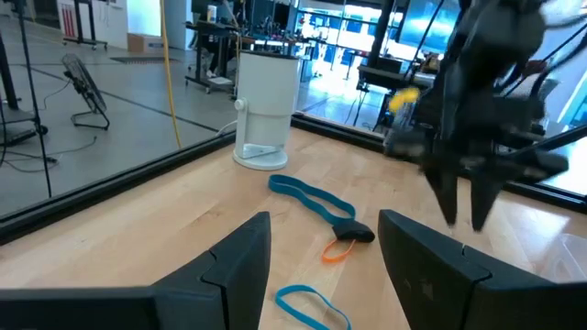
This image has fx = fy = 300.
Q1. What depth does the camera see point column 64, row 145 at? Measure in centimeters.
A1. about 217.1 centimeters

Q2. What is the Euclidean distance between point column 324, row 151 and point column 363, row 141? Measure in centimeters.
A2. about 13.5 centimeters

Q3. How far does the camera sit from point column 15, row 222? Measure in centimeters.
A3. about 29.5 centimeters

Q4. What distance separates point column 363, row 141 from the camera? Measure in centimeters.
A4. about 75.5 centimeters

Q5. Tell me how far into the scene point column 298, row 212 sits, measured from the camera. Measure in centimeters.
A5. about 43.2 centimeters

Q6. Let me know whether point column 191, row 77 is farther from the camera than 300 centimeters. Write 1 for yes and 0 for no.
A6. 1

